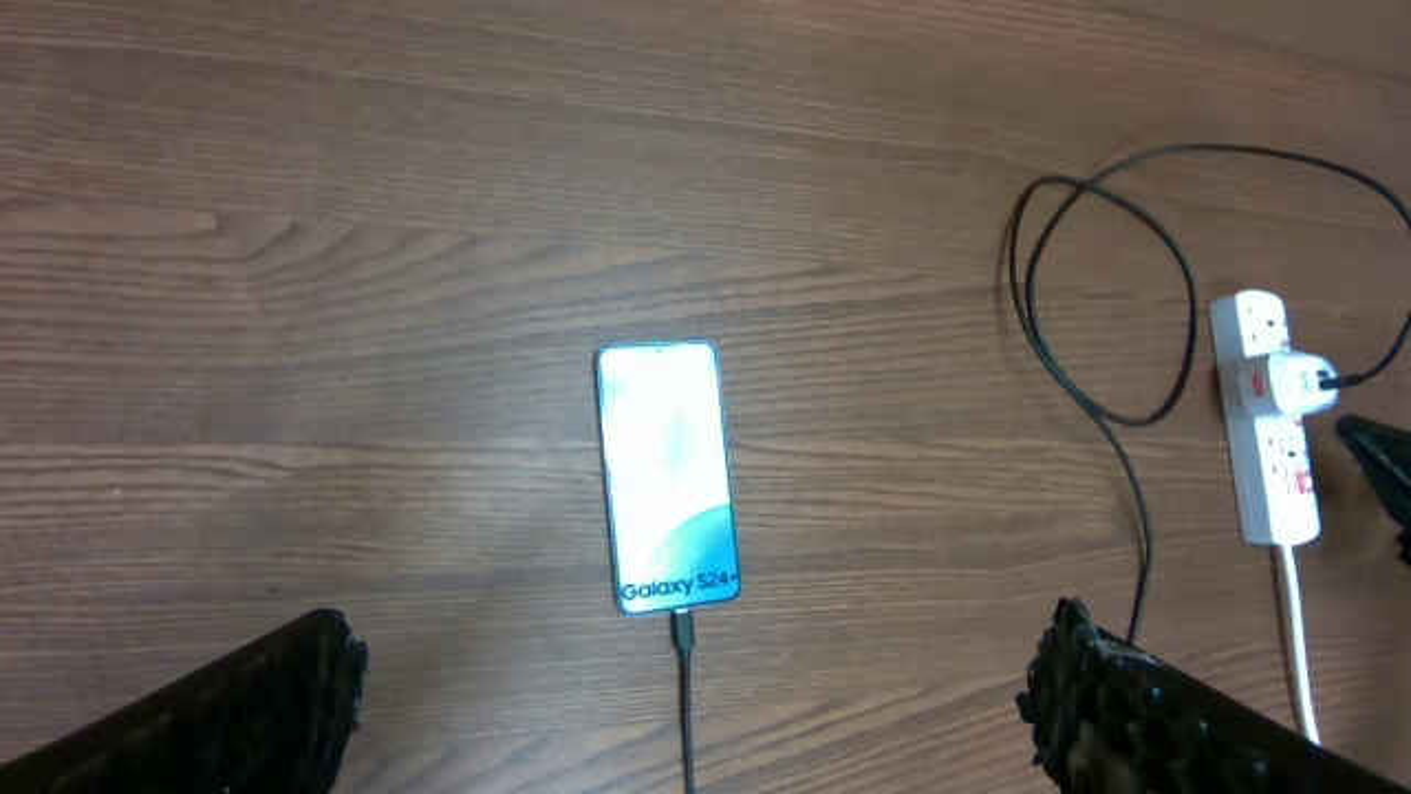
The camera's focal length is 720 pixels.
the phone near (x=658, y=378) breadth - 7.3 cm
